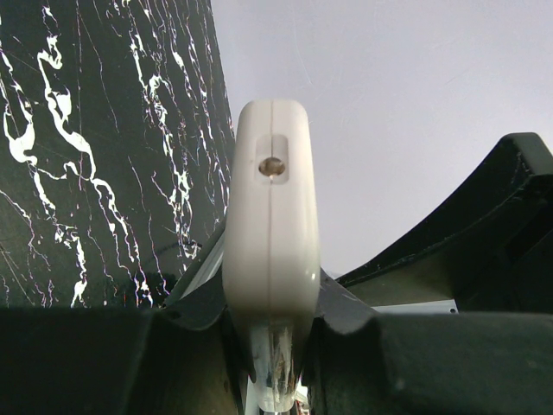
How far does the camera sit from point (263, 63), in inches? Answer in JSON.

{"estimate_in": 24.8}

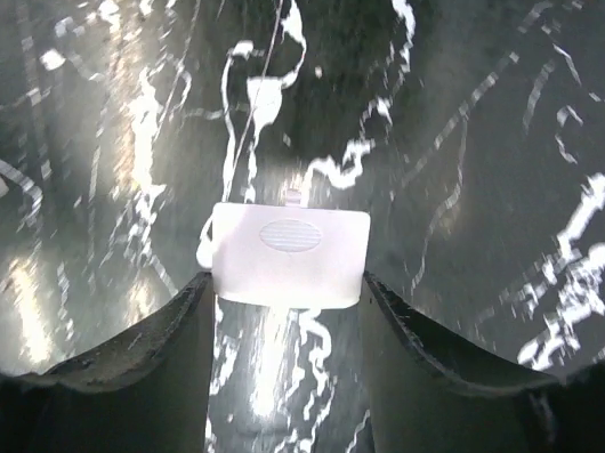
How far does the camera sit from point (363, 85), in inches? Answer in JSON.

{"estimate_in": 6.6}

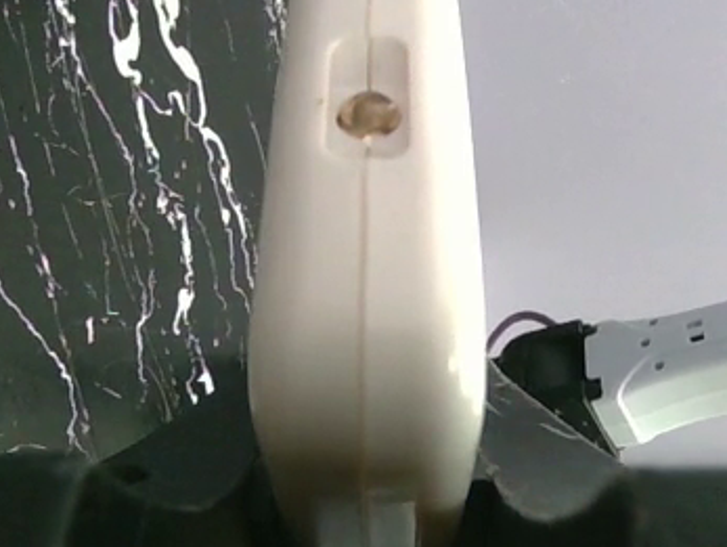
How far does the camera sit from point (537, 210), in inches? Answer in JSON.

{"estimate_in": 31.5}

